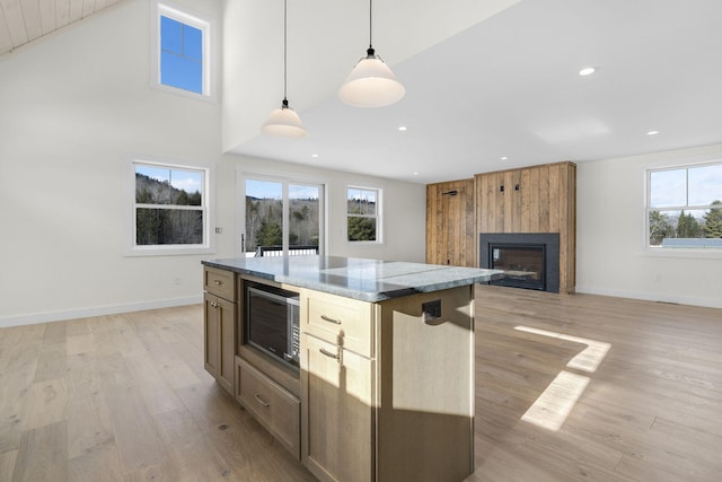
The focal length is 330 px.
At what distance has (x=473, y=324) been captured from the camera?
150 centimetres

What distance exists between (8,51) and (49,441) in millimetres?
4505

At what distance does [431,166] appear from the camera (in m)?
6.61

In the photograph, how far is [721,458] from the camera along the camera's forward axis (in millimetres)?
1567

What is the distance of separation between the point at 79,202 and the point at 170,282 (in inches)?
60.4

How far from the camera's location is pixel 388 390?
115 centimetres

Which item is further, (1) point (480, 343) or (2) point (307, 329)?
(1) point (480, 343)

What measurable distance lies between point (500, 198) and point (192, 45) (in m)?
6.18

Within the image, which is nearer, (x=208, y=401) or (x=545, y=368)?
(x=208, y=401)

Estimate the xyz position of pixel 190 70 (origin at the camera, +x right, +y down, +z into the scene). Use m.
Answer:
(-2.73, -2.73, 5.31)

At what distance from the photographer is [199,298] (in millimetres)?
5227

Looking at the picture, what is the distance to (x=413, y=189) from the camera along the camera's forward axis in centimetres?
871

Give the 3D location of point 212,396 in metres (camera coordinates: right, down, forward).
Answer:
(-0.99, 1.04, 2.21)

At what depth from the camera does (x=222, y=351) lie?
7.06ft

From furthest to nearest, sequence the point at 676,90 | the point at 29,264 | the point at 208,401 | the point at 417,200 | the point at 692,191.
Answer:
the point at 417,200
the point at 692,191
the point at 29,264
the point at 676,90
the point at 208,401

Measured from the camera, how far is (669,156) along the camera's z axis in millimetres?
5250

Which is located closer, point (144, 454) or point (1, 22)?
point (144, 454)

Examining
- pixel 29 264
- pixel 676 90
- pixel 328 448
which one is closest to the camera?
pixel 328 448

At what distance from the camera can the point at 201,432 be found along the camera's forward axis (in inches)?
71.4

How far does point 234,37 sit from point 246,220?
2.87 metres

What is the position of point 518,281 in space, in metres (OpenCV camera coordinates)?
(3.14, 0.81, 6.62)

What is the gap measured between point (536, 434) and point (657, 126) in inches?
171

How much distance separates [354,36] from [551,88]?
1882 millimetres
